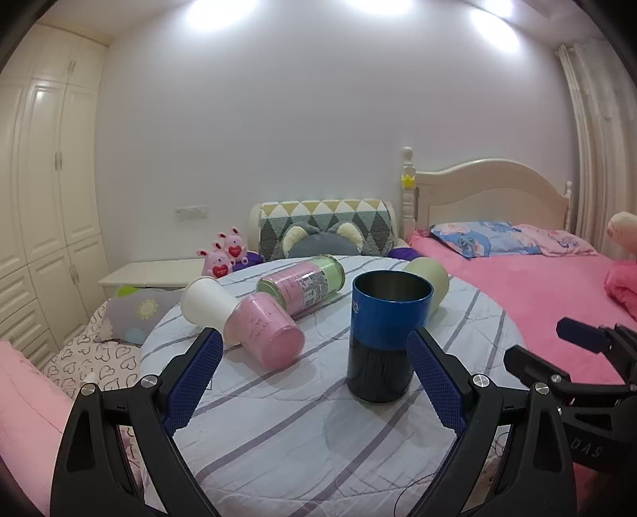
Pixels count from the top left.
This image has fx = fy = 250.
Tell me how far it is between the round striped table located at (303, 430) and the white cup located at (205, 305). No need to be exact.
19cm.
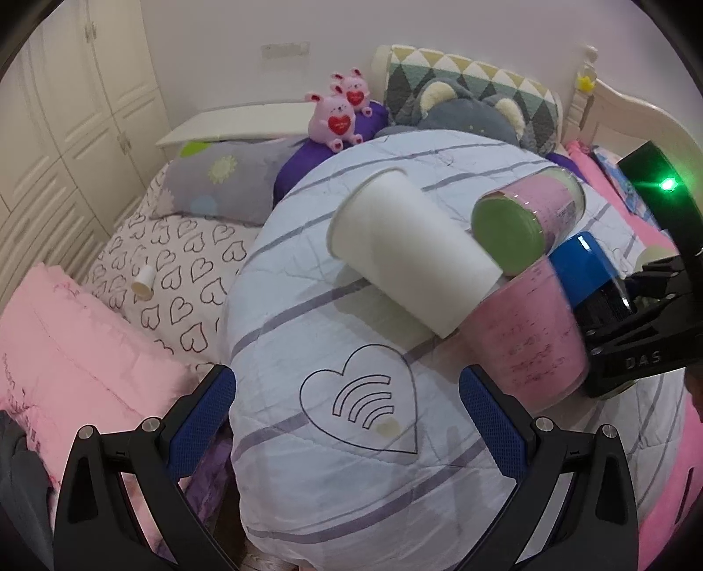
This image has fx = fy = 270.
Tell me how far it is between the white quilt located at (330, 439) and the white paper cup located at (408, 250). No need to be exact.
11cm.
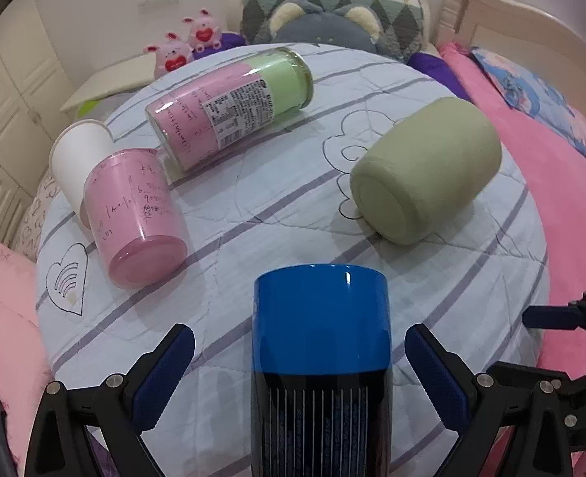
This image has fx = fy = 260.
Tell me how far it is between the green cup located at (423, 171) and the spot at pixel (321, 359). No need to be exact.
11cm.
